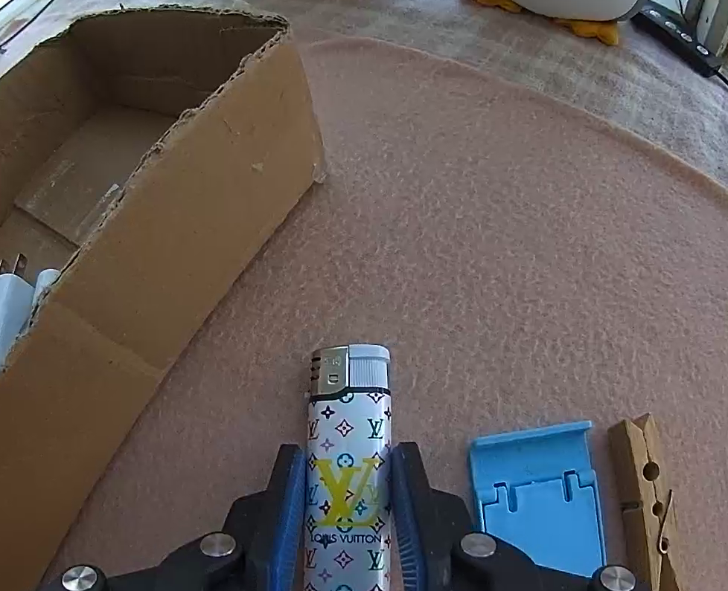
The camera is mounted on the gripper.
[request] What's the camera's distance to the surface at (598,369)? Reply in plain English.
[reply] Close to 12.9 cm.
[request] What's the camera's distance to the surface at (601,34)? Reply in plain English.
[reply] Close to 21.6 cm.
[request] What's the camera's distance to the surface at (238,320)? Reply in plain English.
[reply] Close to 14.8 cm.
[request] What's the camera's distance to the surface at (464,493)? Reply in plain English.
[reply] Close to 11.6 cm.
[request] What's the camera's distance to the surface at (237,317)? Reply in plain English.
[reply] Close to 14.9 cm.
